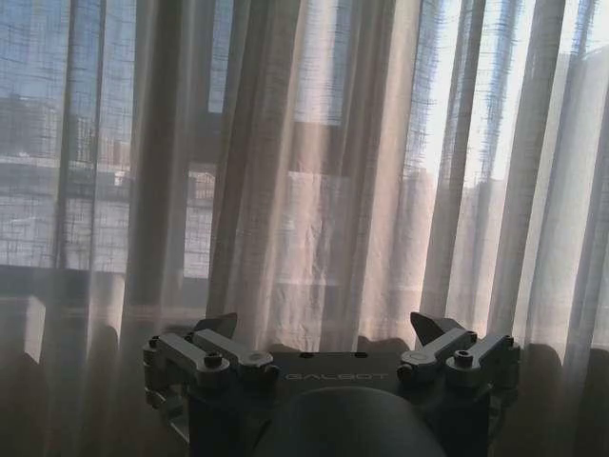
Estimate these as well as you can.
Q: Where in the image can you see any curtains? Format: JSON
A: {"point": [314, 190]}
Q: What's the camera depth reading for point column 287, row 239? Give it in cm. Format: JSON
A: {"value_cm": 84.0}
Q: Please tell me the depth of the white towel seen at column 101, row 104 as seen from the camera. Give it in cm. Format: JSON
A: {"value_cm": null}
